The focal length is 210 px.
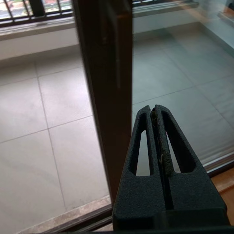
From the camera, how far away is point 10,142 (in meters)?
1.342

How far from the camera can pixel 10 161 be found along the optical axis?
126.6 centimetres

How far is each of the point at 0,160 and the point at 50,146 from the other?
0.917ft

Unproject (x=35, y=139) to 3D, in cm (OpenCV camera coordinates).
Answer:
(-49.7, 13.8, 134.9)

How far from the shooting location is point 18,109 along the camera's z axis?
150.1 cm

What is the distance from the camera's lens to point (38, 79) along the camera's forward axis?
5.436 feet

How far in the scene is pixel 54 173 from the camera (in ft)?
3.948

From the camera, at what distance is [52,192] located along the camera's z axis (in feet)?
3.726

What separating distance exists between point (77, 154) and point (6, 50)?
0.929 meters

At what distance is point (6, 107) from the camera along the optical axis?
4.991ft

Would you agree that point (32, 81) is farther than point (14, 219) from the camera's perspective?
Yes

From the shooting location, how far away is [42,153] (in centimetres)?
128.5

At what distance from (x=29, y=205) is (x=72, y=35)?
3.942ft

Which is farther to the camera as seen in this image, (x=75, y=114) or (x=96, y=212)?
(x=75, y=114)

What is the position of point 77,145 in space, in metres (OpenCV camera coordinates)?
(-0.234, 0.174, 1.304)

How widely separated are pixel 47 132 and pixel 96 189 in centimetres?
50.3

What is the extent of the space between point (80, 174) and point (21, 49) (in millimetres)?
1020

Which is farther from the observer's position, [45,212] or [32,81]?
[32,81]

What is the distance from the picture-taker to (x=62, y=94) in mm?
1569

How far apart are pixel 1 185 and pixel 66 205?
1.247 ft

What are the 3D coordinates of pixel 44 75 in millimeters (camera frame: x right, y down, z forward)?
(-550, -321, 1674)
